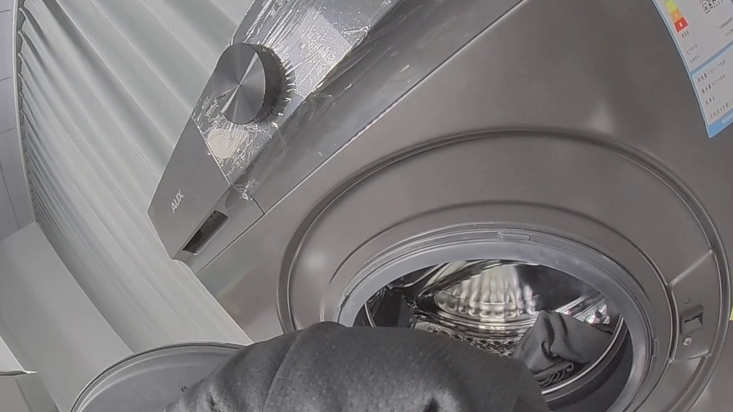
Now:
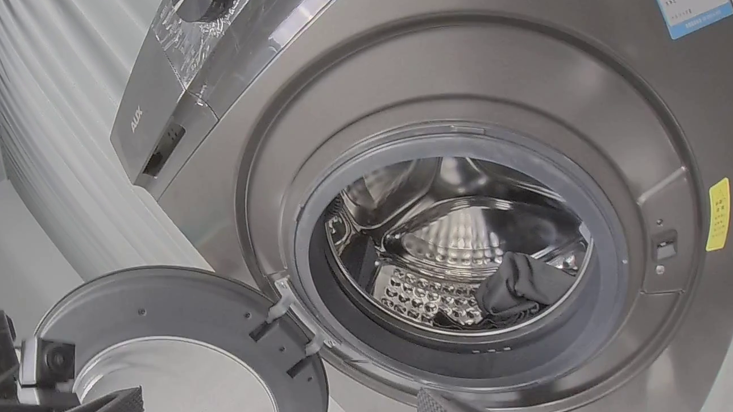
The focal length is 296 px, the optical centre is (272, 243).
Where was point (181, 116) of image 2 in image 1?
[224, 206]
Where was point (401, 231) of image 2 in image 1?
[433, 289]
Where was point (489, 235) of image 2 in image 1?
[521, 288]
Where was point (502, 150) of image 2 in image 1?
[545, 253]
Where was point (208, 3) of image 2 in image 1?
[256, 108]
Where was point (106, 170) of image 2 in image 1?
[136, 223]
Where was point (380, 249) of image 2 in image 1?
[412, 306]
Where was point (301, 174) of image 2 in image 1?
[345, 265]
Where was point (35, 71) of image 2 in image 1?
[67, 125]
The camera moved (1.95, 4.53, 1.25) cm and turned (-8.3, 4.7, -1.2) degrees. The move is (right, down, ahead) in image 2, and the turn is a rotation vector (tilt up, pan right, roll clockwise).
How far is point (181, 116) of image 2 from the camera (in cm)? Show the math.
In image 1: (224, 206)
Lens distortion: too large to triangulate
Depth ~ 27.4 cm
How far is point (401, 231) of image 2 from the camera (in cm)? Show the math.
In image 1: (433, 289)
Lens distortion: too large to triangulate
Depth ~ 58.3 cm
